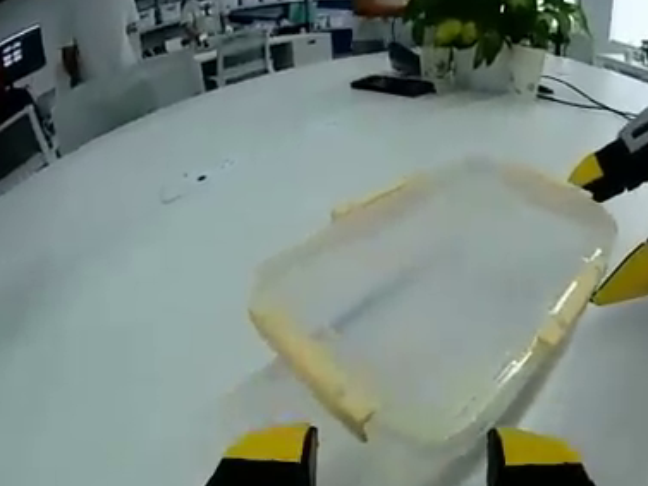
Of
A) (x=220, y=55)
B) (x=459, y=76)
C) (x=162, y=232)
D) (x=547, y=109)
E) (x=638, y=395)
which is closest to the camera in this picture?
(x=638, y=395)

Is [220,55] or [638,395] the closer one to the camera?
[638,395]

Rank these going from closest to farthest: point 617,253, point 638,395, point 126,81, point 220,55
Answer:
point 638,395, point 617,253, point 126,81, point 220,55

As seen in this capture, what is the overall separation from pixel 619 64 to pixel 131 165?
3673mm

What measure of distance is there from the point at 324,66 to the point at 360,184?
2.693 ft

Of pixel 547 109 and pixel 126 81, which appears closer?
pixel 547 109

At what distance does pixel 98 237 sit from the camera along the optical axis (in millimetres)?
349

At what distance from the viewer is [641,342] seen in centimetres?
15.4

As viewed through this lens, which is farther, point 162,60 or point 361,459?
point 162,60

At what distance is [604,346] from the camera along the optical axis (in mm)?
161

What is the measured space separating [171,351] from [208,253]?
0.320 ft

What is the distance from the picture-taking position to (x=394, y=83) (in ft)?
2.211

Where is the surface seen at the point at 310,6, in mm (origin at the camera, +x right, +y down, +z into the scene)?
(-308, -2735, 3593)

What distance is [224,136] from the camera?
1.774ft

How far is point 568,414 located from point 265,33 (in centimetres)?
332.8

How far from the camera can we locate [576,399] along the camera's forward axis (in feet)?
0.463

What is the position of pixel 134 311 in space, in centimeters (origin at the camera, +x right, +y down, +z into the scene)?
(-14.6, 4.8, 24.7)

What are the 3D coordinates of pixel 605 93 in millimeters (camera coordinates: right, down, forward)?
(725, -426, 698)

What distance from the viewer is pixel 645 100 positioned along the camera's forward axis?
0.703 metres

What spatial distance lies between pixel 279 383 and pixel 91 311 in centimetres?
18.4

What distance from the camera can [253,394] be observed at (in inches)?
7.13

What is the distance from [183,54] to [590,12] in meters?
5.754

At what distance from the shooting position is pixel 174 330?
0.226 meters
